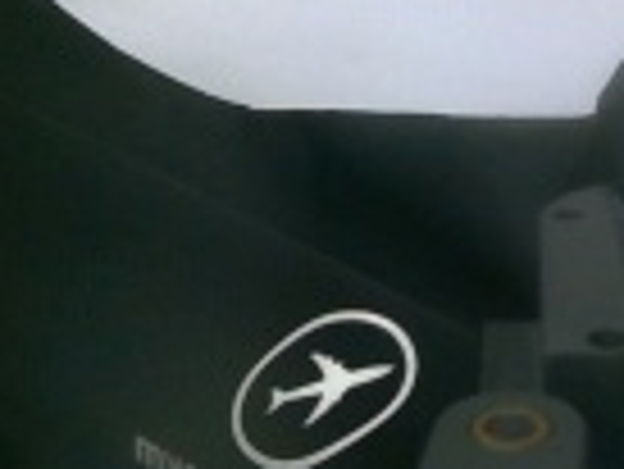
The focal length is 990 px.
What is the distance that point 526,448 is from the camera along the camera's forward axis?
0.066 meters

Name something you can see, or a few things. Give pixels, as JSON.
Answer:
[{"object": "white aeroplane logo", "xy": [325, 393]}]

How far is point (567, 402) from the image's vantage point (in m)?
0.075

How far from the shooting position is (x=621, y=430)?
0.243 feet

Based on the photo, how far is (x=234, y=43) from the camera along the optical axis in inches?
17.34

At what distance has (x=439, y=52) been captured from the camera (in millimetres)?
390

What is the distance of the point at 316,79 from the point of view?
0.400m
